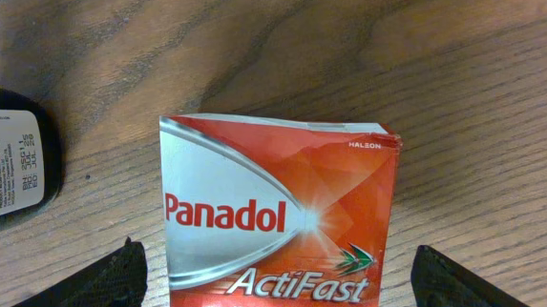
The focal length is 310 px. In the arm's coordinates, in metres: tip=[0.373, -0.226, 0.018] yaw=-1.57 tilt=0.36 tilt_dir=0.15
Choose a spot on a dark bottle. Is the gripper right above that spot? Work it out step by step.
Dark bottle: pixel (17, 134)
Spot straight below the gripper: (278, 269)
Gap right in the image ≈ -0.092 m
Gap up in the image ≈ 0.040 m
Image right, in the arm's axes = (cos(yaw), sin(yaw)) = (cos(-1.57), sin(-1.57)) = (0.001, -1.000)
Image up, in the arm's axes = (-sin(yaw), cos(yaw)) = (1.000, 0.001)
Move = gap right * image right + gap up * image up = -0.092 * (0.001, -1.000) + 0.040 * (1.000, 0.001) = (0.040, 0.092) m
New position = tip + move = (0.373, -0.226) + (0.040, 0.092) = (0.413, -0.134) m
Distance to move = sqrt(0.040^2 + 0.092^2) = 0.100 m
Lined up (within 0.02 m)? 0.100 >= 0.02, so no
